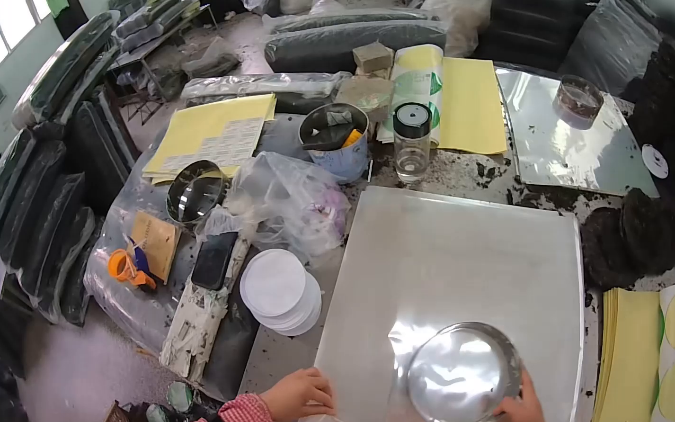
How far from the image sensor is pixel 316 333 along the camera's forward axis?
1.713 feet

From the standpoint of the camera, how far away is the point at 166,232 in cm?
64.5

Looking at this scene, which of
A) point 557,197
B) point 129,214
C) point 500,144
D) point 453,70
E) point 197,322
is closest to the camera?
point 197,322

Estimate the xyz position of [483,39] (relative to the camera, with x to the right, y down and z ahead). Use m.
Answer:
(1.047, -1.256, 1.670)

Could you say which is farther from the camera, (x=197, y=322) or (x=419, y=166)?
(x=419, y=166)

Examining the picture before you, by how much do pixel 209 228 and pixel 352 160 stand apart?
1.098 ft

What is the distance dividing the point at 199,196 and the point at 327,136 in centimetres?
37.9

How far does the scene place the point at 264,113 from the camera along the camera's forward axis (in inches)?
32.32

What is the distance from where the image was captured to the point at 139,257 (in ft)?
1.997

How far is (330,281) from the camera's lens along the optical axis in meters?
0.582

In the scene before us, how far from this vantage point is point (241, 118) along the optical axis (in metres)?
0.829

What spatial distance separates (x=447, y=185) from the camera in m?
0.641

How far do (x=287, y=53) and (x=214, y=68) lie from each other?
5.940 ft

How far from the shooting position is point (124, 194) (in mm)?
796

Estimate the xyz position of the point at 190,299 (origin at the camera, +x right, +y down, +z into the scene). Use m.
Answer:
(-0.308, 0.183, 0.533)

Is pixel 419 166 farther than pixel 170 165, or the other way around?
pixel 170 165

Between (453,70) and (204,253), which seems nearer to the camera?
(204,253)

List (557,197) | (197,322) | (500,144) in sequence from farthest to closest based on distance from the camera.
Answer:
(500,144)
(557,197)
(197,322)

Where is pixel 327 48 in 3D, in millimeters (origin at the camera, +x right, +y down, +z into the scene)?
(-51, -642, 1032)

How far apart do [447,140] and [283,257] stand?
1.628 feet

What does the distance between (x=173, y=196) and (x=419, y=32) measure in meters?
0.984

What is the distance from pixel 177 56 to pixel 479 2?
300.7 cm

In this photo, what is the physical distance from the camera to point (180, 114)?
882 mm
